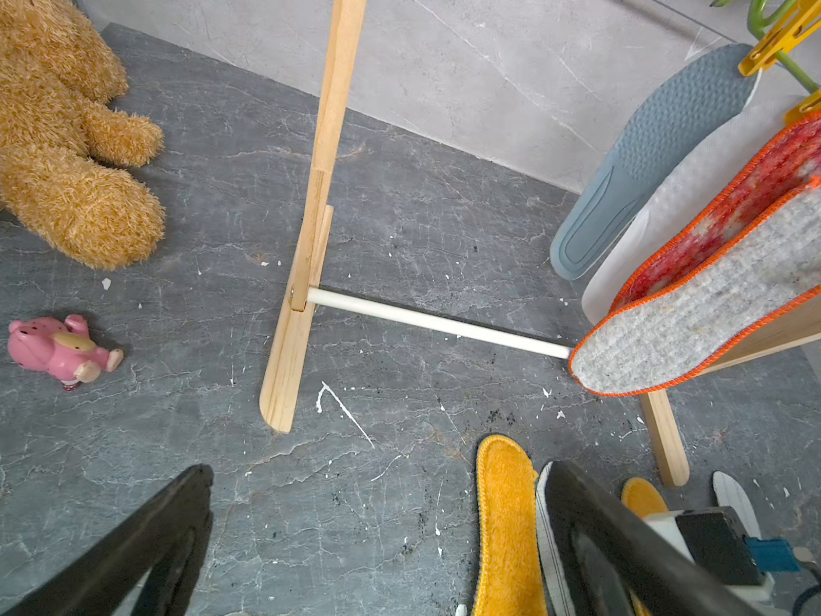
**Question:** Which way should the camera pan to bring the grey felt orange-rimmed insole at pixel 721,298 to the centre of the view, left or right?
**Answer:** right

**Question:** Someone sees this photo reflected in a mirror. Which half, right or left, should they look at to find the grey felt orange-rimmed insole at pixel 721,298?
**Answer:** left

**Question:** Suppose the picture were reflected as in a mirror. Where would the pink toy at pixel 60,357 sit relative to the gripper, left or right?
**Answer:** right

